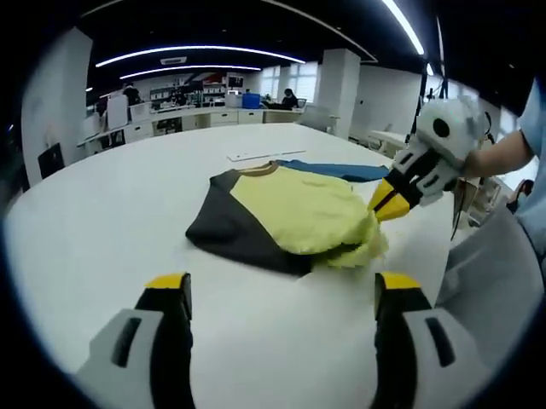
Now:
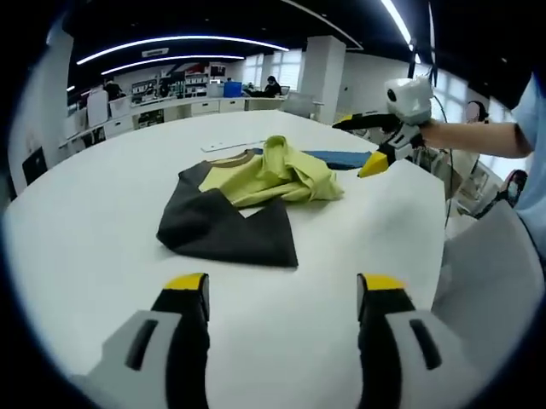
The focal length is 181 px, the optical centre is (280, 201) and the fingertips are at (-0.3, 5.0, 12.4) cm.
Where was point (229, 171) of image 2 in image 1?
[257, 180]
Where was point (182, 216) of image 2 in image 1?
[215, 218]
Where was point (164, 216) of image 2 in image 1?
[197, 217]
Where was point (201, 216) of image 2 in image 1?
[232, 219]
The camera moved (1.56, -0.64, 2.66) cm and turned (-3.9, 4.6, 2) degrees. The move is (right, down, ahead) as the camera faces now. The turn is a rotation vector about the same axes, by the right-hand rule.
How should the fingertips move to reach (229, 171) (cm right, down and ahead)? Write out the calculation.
Match in image 1: (257, 180)
Lens distortion: too large to triangulate
Depth ≈ 34.9 cm
Right of the camera ≈ -10.3 cm
Down from the camera ≈ -5.9 cm
Offset = (right, down, depth) - fingertips = (-10.3, -5.9, 34.9) - (-0.3, 5.0, 12.4) = (-10.0, -10.9, 22.5) cm
Between the fingers? no
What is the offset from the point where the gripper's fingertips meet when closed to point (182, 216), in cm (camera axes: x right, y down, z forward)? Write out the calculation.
Match in image 1: (215, 218)
Lens distortion: too large to triangulate
Depth ≈ 21.2 cm
Right of the camera ≈ -12.9 cm
Down from the camera ≈ 2.1 cm
Offset = (right, down, depth) - fingertips = (-12.9, 2.1, 21.2) - (-0.3, 5.0, 12.4) = (-12.6, -2.9, 8.8) cm
Between the fingers? no
